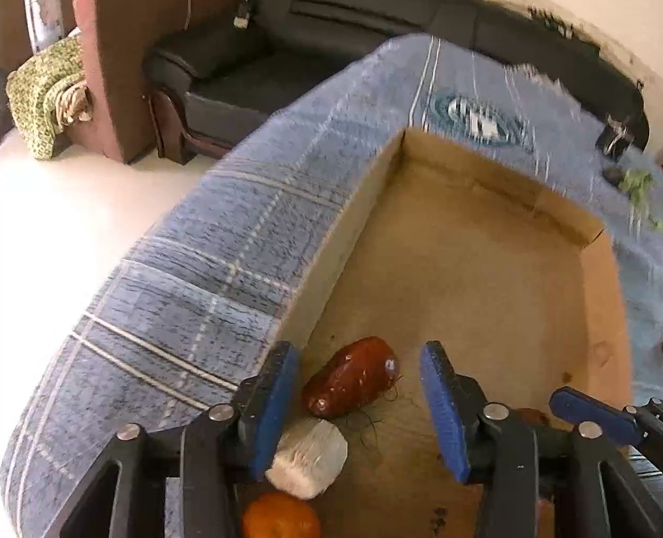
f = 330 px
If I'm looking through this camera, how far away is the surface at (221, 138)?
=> 107.3 centimetres from the camera.
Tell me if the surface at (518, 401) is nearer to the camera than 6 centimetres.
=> No
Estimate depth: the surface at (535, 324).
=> Close to 18.7 centimetres.
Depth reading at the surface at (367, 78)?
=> Roughly 33.9 centimetres.
